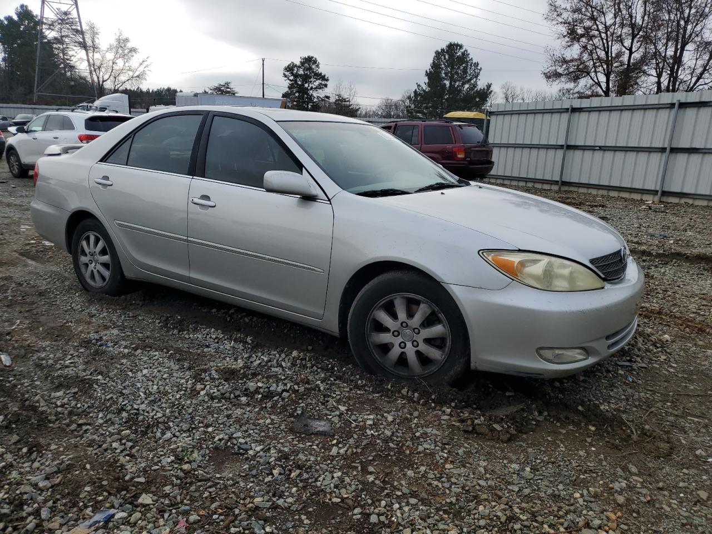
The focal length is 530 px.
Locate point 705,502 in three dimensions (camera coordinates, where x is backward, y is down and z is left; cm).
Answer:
(-232, 102, -152)

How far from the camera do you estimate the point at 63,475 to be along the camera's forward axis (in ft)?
7.89

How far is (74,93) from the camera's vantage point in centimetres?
5081

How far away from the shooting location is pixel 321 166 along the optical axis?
11.6 feet

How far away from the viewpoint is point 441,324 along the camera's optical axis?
300 cm

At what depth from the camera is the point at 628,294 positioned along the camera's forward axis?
3.10 metres

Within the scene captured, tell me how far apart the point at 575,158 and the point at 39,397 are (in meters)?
14.8

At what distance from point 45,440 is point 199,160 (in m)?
2.15

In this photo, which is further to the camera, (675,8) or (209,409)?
(675,8)

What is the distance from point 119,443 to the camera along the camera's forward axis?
2666 millimetres

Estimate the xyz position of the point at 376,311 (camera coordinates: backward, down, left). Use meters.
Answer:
(-3.17, 0.27, -0.12)

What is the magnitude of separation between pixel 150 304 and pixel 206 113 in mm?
1748

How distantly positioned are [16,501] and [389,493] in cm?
157

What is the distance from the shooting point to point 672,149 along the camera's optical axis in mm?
12602

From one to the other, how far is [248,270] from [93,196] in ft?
5.97

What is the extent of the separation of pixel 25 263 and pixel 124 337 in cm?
287

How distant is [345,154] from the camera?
3.80 meters

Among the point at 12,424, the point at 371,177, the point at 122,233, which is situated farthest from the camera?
the point at 122,233

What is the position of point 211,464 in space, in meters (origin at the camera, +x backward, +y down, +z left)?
(-2.53, 0.93, 0.69)

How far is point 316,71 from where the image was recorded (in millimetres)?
52719

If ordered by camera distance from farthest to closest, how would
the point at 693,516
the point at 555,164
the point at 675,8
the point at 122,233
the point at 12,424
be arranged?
the point at 675,8, the point at 555,164, the point at 122,233, the point at 12,424, the point at 693,516

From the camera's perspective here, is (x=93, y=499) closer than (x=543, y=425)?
Yes

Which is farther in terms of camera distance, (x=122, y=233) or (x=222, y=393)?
(x=122, y=233)
